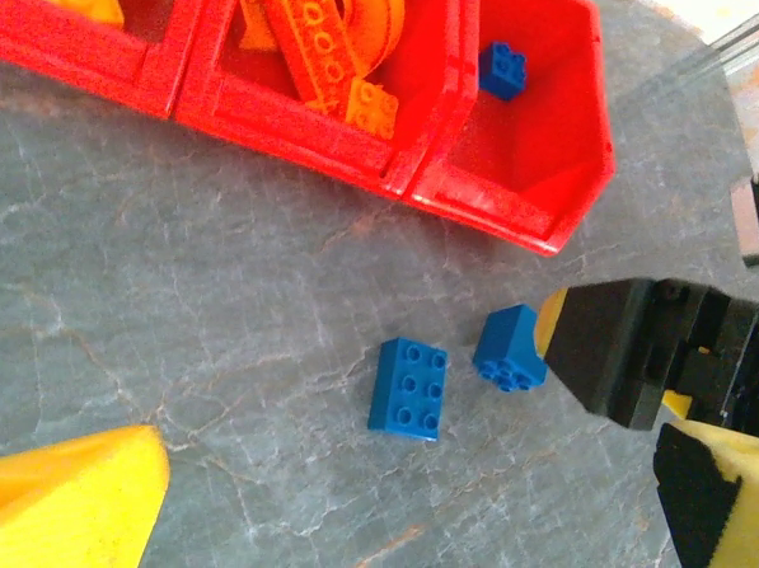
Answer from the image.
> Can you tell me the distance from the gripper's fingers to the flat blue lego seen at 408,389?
about 16.7 centimetres
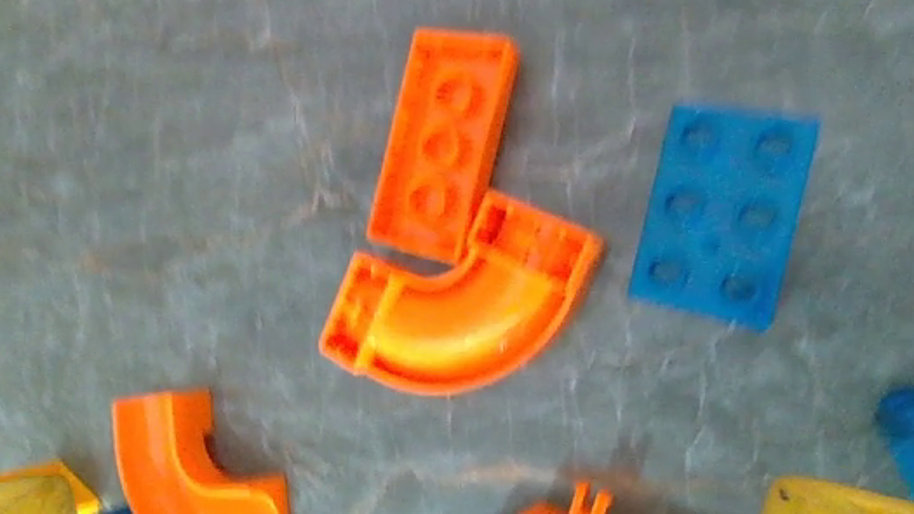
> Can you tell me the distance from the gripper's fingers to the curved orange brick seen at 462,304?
about 10.3 centimetres
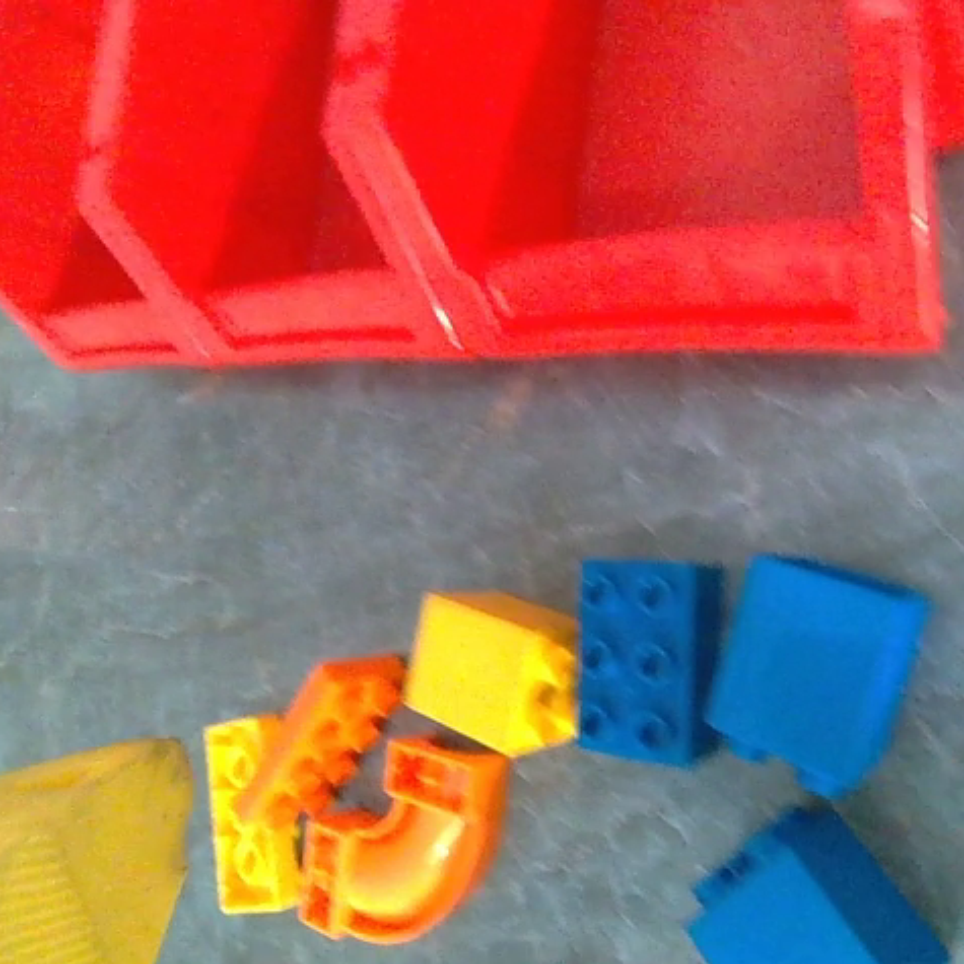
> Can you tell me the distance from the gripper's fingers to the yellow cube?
about 11.2 centimetres
